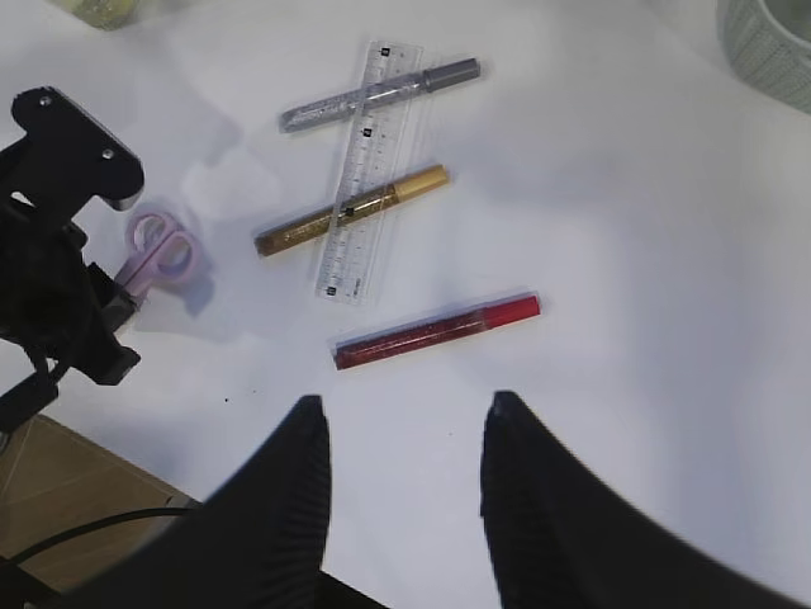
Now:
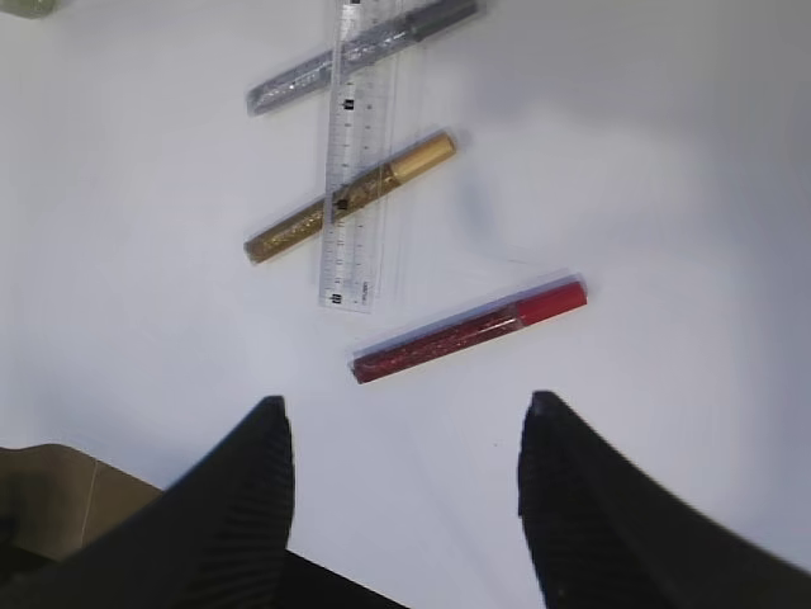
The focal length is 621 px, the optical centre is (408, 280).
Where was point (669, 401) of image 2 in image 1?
[599, 403]
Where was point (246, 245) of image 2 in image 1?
[257, 240]
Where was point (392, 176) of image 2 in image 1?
[393, 195]
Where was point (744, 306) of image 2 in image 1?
[663, 329]
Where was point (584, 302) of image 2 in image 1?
[538, 313]
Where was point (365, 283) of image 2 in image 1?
[358, 280]
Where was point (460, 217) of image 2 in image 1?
[445, 235]
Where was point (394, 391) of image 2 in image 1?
[369, 378]
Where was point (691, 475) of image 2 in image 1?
[612, 469]
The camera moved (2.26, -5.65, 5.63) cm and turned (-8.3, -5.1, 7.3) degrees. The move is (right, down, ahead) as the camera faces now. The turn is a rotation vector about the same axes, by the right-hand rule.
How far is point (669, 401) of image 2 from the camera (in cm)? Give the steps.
Match in image 1: (599, 403)
Lens distortion: small
With the camera's turn undone = (599, 403) rotated by (8.3, 5.1, -7.3) degrees = (667, 285)
Parallax in y = 285 - 401 = -116 px
Pixels from centre = 285 - 280 = 5 px
Depth = (focal length * move down - pixels from centre * move ahead) / parallax = (621 * (-5.65) - 5 * 5.63) / (-116) = (-3508.65 - 28.15) / (-116) = -3536.8 / (-116) = 30.5 cm
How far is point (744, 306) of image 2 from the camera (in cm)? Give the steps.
Match in image 1: (663, 329)
Lens distortion: small
With the camera's turn undone = (663, 329) rotated by (8.3, 5.1, -7.3) degrees = (730, 201)
Parallax in y = 201 - 306 = -105 px
Pixels from centre = 201 - 280 = -79 px
Depth = (focal length * move down - pixels from centre * move ahead) / parallax = (621 * (-5.65) - (-79) * 5.63) / (-105) = (-3508.65 - (-444.77)) / (-105) = -3063.88 / (-105) = 29.2 cm
